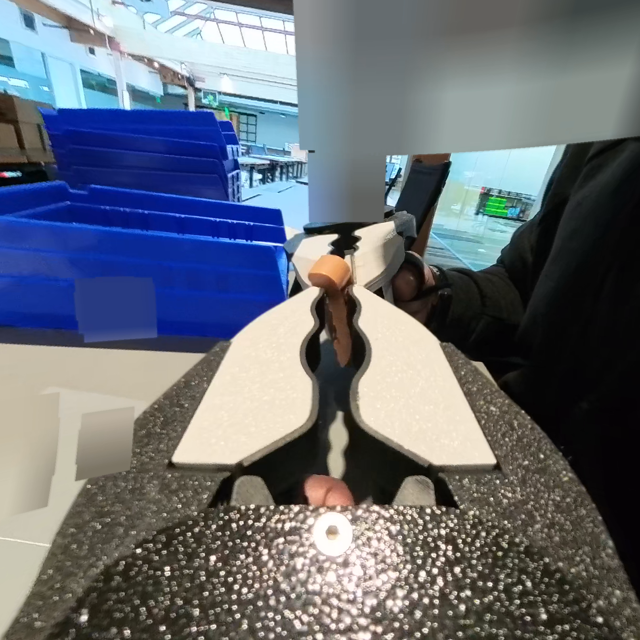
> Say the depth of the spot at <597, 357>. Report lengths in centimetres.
The camera is 19.6 cm from the spot at <597, 357>.
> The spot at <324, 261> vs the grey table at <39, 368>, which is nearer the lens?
The spot at <324, 261>.
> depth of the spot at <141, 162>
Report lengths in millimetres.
Its depth is about 580 mm.
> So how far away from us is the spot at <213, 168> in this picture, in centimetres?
Its depth is about 59.5 cm.
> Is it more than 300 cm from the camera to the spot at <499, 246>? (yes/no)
yes
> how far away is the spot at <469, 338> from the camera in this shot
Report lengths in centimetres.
Depth: 33.9 cm.
